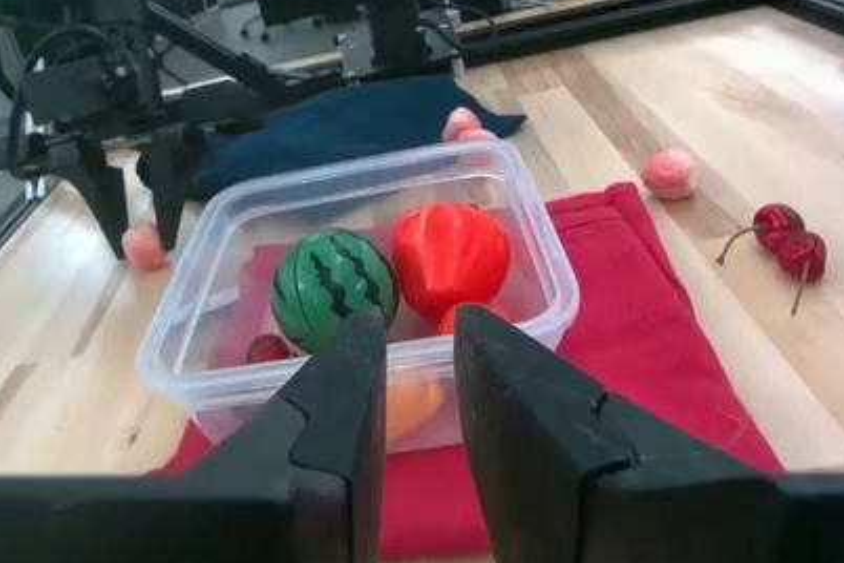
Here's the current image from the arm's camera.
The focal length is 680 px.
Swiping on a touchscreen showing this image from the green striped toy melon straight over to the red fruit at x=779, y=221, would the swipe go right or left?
right
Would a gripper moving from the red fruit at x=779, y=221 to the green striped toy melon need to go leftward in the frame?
yes
